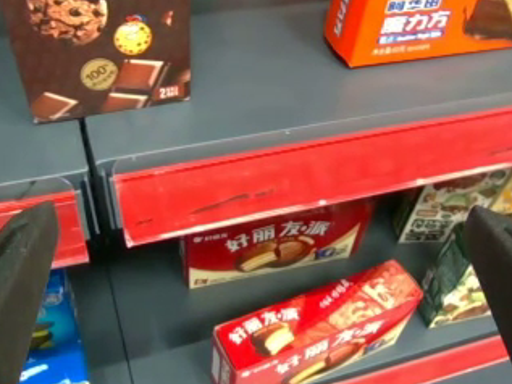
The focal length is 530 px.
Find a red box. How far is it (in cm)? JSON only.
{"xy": [323, 328], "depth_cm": 56.0}
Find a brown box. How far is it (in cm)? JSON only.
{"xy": [94, 0], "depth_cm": 23.2}
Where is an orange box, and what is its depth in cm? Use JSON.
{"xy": [432, 2], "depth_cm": 30.2}
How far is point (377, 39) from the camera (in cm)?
31.1
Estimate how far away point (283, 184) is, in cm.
28.3
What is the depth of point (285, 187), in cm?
28.4
